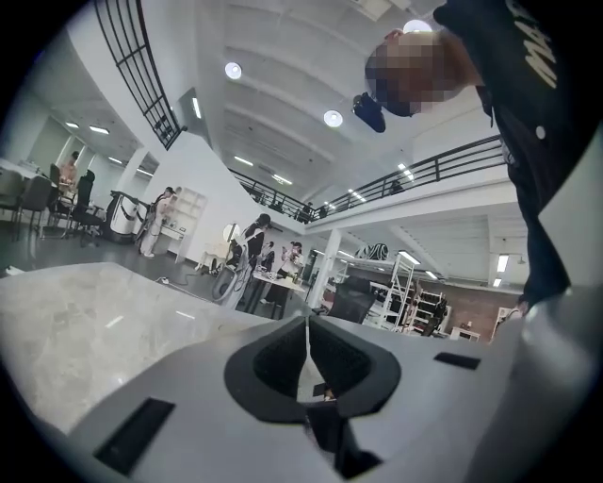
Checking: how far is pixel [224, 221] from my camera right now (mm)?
Pixel [224, 221] sits about 3673 millimeters away.

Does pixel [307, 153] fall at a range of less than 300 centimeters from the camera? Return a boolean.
false

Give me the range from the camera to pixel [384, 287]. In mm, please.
The camera is 2088 millimeters from pixel [384, 287].

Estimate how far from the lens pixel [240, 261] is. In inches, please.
Pixel [240, 261] sits about 63.7 inches away.

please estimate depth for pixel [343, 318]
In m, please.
Somewhere near 1.584 meters.

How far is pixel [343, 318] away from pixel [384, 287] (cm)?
Looks like 99.3 centimeters.

